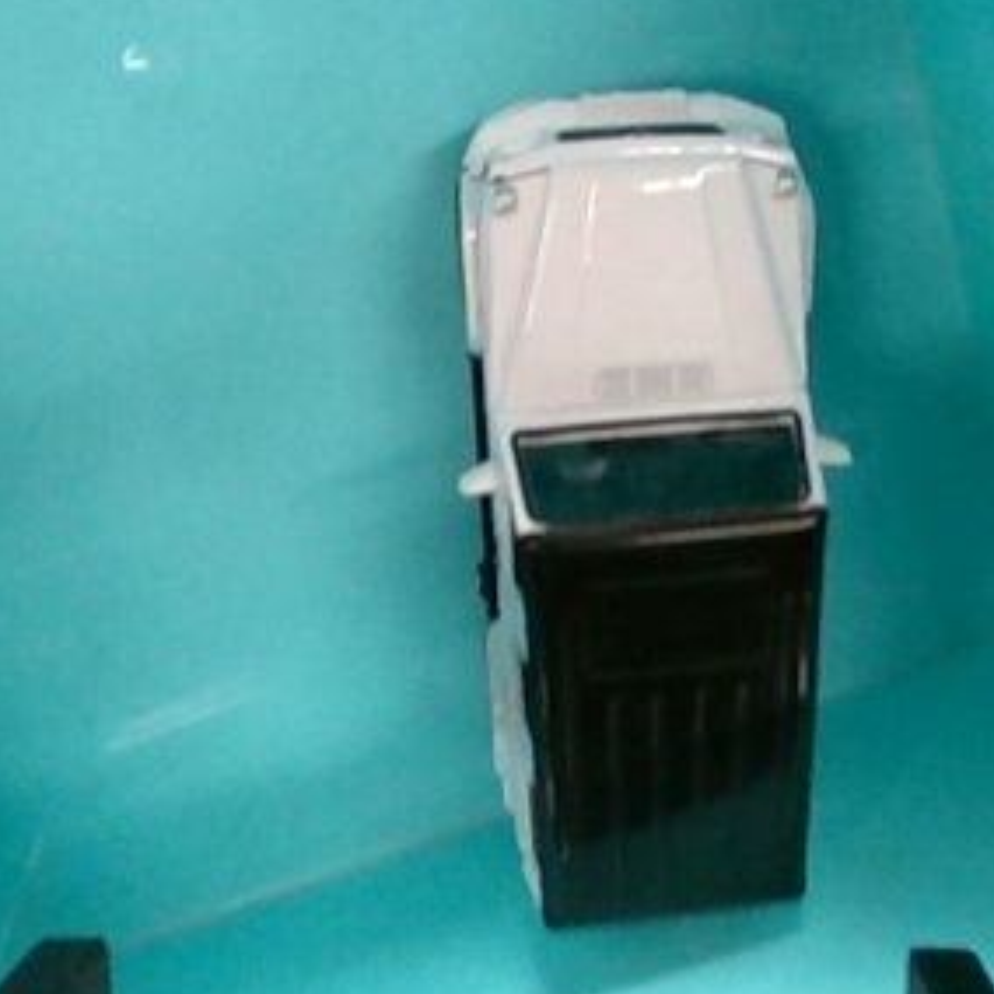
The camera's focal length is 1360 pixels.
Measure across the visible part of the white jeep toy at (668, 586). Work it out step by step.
Real size ≈ 12.6 cm
Edges: (608, 97), (707, 903)
Apparent size = √((707 − 608)² + (903 − 97)²) = 812 px
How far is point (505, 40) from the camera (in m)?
0.205
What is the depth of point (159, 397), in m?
0.220
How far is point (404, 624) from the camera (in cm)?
24.6
